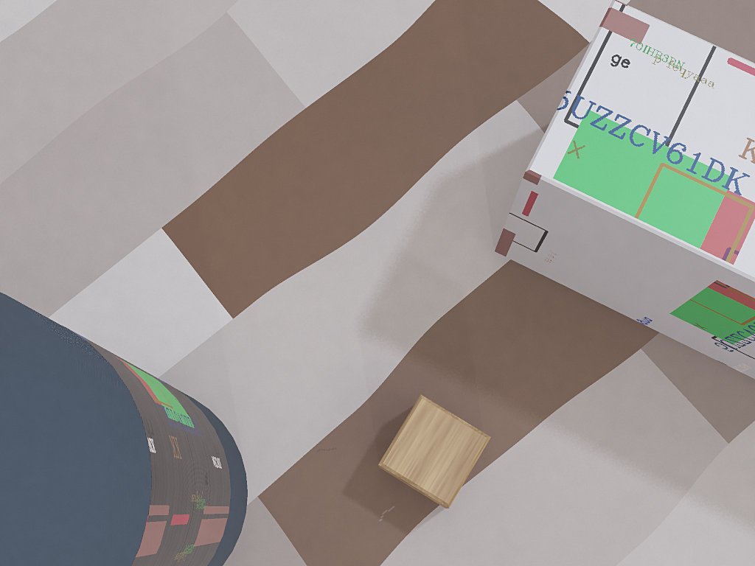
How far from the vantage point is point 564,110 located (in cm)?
29.7

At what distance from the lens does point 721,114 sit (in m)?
0.30

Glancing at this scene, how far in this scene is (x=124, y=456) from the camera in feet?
0.67

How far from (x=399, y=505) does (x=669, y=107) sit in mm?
160

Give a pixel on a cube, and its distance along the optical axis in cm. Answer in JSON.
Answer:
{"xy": [434, 452], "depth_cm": 34.7}

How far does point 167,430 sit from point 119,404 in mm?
42

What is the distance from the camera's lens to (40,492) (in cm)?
17.4

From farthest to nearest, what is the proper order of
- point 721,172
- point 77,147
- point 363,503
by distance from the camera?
point 77,147 > point 363,503 > point 721,172

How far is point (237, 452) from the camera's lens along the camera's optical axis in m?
0.37

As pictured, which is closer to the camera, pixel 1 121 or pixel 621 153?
pixel 621 153

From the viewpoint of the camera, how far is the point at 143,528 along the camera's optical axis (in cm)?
22.1

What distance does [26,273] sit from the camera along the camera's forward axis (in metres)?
0.39

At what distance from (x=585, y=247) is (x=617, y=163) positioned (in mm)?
42

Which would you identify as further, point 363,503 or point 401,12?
point 401,12

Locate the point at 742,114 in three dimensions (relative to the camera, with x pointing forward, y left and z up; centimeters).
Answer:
(29.6, -9.9, 4.6)

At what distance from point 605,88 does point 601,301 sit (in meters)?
0.10

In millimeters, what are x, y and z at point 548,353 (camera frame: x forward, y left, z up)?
(379, -60, -25)

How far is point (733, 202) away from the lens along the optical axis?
291mm
